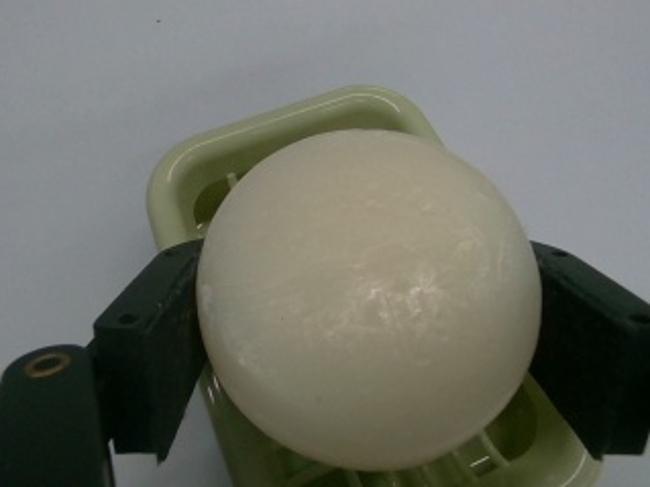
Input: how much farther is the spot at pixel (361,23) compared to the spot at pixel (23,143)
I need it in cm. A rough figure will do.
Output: How much farther the spot at pixel (361,23) is than the spot at pixel (23,143) from the camera: 3cm.
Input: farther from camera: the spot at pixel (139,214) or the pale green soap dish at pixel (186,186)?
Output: When the spot at pixel (139,214) and the pale green soap dish at pixel (186,186) are compared by camera distance, the farther is the spot at pixel (139,214).
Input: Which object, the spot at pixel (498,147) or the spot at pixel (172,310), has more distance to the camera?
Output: Measured from the camera, the farther of the spot at pixel (498,147) and the spot at pixel (172,310) is the spot at pixel (498,147).
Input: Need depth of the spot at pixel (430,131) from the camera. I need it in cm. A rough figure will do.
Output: The camera is separated from the spot at pixel (430,131) by 13cm.
